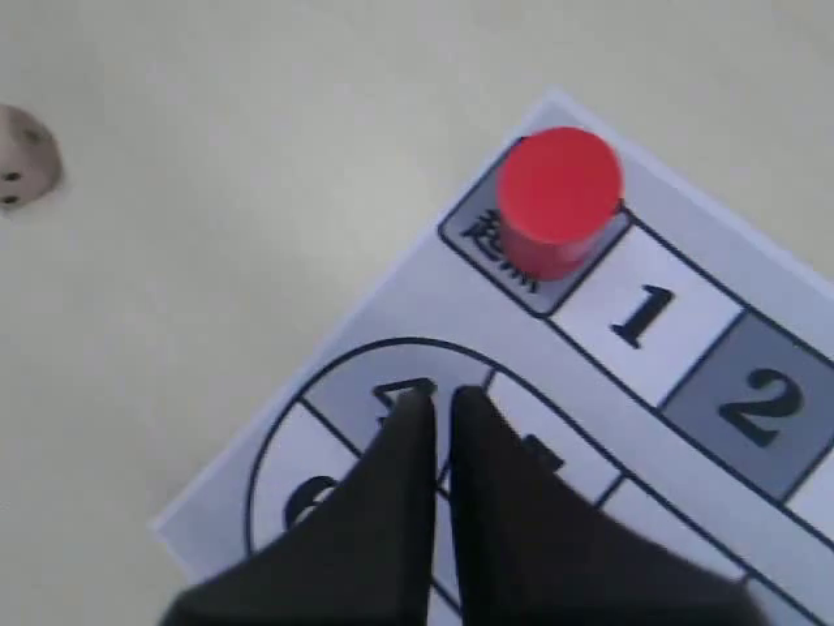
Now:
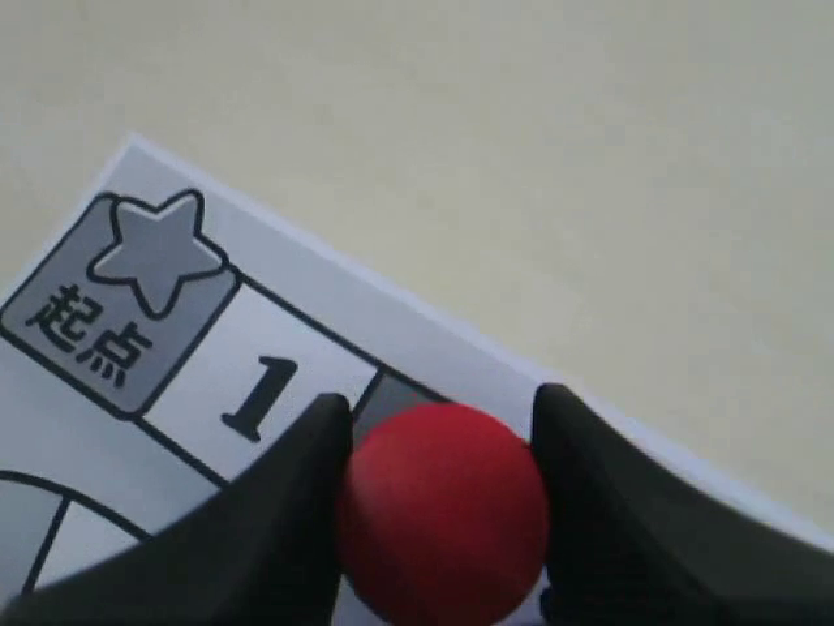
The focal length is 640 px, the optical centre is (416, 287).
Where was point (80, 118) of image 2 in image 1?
[498, 71]
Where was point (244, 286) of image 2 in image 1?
[634, 226]
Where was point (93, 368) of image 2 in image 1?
[512, 276]
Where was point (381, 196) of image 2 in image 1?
[756, 166]
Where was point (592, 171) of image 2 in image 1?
out of view
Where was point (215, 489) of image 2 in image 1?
[605, 380]
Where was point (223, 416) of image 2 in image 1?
[612, 326]
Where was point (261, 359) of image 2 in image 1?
[644, 286]
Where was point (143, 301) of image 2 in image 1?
hidden
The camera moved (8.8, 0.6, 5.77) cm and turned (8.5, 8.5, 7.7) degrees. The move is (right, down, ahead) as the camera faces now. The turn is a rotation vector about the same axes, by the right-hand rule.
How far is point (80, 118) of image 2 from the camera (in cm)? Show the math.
In image 1: (498, 71)
Lens distortion: small
Corrected for the turn = (498, 71) rotated by (-8.5, -8.5, -7.7) degrees = (379, 171)
Shift in x = 379 − 80 = 299 px
Pixels from centre = 379 − 416 = -37 px
Depth = (focal length × move right − pixels from centre × move ahead) / shift = (640 × 8.8 − (-37) × 5.77) / 299 = (5632 − (-213.49)) / 299 = 5845.49 / 299 = 19.6 cm
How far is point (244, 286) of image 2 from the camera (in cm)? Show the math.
In image 1: (634, 226)
Lens distortion: small
Corrected for the turn = (634, 226) rotated by (-8.5, -8.5, -7.7) degrees = (528, 300)
Shift in x = 528 − 244 = 284 px
Pixels from centre = 528 − 416 = 112 px
Depth = (focal length × move right − pixels from centre × move ahead) / shift = (640 × 8.8 − 112 × 5.77) / 284 = (5632 − 646.24) / 284 = 4985.76 / 284 = 17.6 cm
